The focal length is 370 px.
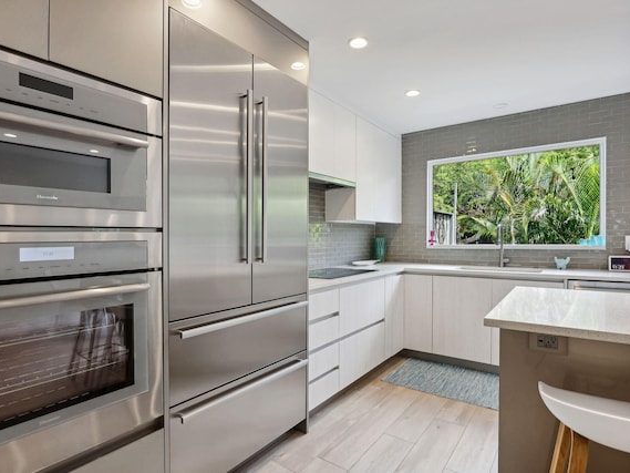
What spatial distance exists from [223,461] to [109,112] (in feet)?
5.40

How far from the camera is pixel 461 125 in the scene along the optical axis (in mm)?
4013

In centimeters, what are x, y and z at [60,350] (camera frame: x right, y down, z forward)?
(-87, 39, 125)

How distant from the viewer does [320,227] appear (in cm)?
354

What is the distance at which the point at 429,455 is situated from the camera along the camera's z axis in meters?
2.10

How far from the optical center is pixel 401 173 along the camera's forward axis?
4.37 m

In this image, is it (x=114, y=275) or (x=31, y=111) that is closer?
(x=31, y=111)

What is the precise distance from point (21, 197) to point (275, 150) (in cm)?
120

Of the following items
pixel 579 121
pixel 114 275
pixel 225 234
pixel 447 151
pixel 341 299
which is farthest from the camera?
pixel 447 151

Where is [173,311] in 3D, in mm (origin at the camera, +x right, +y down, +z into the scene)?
(-601, 319, 1562)

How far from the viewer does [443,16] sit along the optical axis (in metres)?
2.04

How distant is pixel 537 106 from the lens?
3501mm

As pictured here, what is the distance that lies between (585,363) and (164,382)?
5.60ft

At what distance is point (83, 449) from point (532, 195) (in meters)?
4.14

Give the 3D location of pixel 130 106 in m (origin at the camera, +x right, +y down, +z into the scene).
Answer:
(-0.70, -0.49, 1.40)

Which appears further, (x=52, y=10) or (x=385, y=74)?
(x=385, y=74)

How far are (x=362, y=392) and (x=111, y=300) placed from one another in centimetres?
219

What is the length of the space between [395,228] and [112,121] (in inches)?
139

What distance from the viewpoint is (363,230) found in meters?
4.26

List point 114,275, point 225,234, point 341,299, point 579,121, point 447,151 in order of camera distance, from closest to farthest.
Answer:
1. point 114,275
2. point 225,234
3. point 341,299
4. point 579,121
5. point 447,151

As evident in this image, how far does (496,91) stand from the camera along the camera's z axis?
10.2ft

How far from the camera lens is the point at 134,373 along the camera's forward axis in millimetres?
1441
